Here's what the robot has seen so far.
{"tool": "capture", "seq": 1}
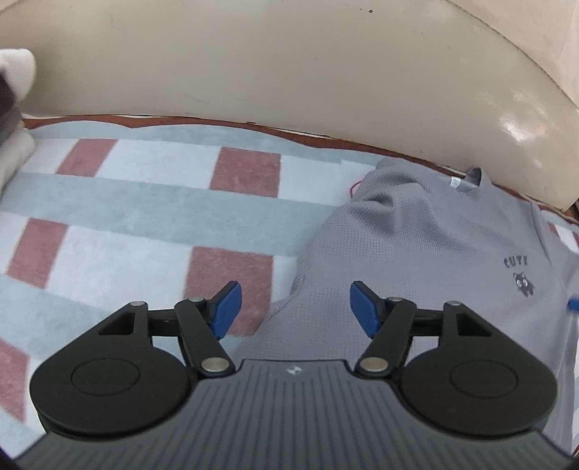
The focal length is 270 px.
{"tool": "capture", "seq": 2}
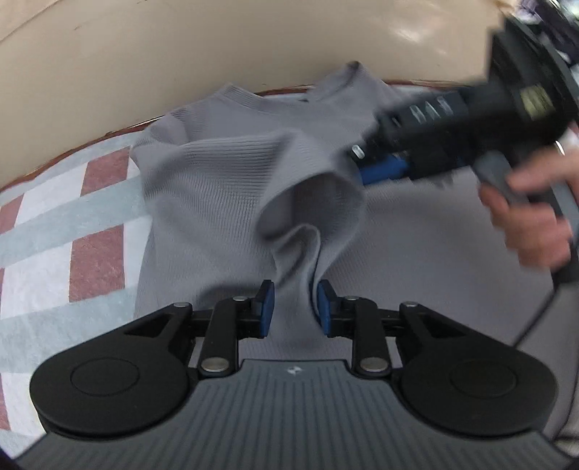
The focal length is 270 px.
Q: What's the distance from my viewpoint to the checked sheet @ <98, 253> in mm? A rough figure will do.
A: 202 mm
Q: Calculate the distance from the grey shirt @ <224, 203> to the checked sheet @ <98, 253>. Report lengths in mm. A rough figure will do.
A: 139 mm
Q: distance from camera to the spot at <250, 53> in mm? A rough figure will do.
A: 302 mm
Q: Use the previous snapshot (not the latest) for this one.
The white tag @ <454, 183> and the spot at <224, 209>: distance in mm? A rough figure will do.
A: 288 mm
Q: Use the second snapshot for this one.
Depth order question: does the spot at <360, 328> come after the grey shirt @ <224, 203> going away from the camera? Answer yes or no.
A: no
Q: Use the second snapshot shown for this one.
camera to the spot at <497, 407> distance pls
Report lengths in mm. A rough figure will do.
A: 39 mm
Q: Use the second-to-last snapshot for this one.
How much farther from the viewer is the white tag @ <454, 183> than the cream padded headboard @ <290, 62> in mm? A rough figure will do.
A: 49 mm
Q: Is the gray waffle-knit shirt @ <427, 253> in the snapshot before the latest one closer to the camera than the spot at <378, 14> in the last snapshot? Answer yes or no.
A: yes
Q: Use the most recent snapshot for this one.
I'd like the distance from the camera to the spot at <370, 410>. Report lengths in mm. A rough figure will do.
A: 46 mm
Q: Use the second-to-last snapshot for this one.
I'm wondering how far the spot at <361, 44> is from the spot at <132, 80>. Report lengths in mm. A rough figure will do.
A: 291 mm
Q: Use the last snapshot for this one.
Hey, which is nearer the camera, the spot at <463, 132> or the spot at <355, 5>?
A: the spot at <463, 132>
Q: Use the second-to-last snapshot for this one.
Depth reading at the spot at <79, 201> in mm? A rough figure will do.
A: 199 mm
